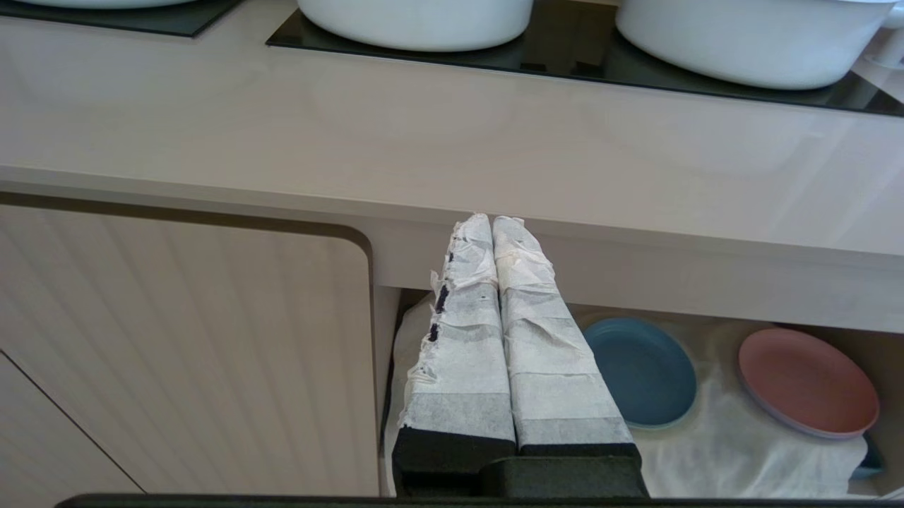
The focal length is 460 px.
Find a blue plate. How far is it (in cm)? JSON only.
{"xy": [639, 371], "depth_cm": 77.1}
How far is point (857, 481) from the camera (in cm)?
74.3
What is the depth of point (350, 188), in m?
0.352
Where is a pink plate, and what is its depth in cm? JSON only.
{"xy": [804, 381], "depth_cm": 76.7}
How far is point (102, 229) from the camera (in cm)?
36.2
